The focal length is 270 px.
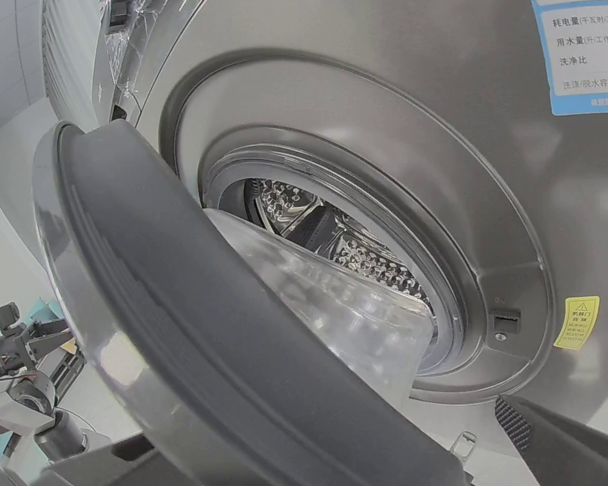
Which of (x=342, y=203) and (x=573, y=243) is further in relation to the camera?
(x=342, y=203)

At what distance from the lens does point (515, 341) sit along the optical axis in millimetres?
146

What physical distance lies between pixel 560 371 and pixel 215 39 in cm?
32.1

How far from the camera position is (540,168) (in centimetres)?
7.7

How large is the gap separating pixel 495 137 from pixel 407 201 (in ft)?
0.211

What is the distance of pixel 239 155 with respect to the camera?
209mm

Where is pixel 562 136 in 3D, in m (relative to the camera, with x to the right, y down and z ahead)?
(0.089, -0.041, 0.064)

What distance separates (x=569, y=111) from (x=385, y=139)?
0.081 metres

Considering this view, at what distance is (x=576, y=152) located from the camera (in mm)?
63

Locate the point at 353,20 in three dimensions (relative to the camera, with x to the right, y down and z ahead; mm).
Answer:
(15, -89, 89)

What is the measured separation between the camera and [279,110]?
0.156 meters

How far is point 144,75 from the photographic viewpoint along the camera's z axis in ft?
0.667

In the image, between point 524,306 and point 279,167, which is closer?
point 524,306

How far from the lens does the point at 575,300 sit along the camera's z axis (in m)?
0.093

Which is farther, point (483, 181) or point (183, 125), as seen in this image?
point (183, 125)

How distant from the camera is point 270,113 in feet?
0.533

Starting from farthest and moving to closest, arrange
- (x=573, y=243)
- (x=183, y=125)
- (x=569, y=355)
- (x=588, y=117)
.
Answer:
(x=183, y=125) → (x=569, y=355) → (x=573, y=243) → (x=588, y=117)

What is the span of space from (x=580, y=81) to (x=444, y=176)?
7.1 centimetres

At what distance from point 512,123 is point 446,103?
27mm

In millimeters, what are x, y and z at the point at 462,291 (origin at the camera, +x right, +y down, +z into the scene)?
(106, 32, 158)

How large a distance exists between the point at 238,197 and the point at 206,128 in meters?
0.108

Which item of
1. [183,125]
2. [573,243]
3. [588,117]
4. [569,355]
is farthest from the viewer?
[183,125]

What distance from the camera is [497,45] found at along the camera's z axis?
0.063m
